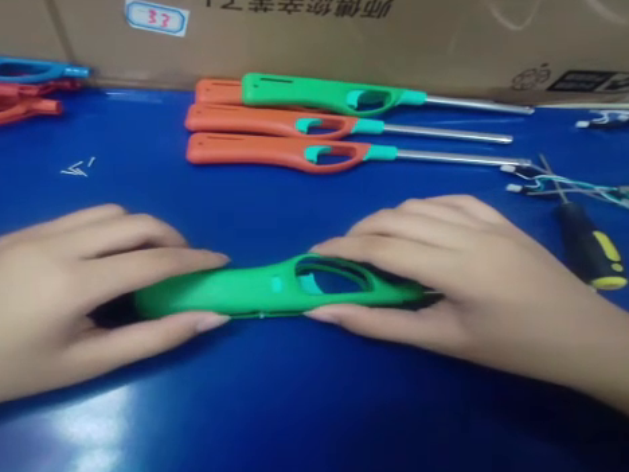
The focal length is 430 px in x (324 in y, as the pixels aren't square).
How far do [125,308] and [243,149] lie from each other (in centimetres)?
16.5

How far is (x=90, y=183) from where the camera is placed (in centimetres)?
28.0

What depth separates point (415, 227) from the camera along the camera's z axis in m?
0.22

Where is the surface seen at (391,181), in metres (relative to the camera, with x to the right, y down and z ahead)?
(0.056, -0.054, 0.333)

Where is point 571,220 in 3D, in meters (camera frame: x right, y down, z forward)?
(0.176, -0.016, 0.333)

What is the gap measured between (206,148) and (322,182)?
0.296ft

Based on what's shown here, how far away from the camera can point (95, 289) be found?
15.7 centimetres

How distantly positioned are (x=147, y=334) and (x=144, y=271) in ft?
0.13

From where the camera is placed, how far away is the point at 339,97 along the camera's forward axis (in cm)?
34.7

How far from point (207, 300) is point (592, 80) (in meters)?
0.42

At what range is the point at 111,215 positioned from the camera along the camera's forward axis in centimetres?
19.1

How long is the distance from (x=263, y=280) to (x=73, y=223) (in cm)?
9.9

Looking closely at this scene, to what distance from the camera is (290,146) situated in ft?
1.03

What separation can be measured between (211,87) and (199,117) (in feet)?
0.15

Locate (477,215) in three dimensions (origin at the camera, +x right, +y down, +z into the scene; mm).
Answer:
(84, -15, 241)

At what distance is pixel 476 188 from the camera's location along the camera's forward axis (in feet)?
1.14

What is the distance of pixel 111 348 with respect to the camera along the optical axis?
0.17 m

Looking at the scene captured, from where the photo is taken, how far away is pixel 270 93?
0.33 metres
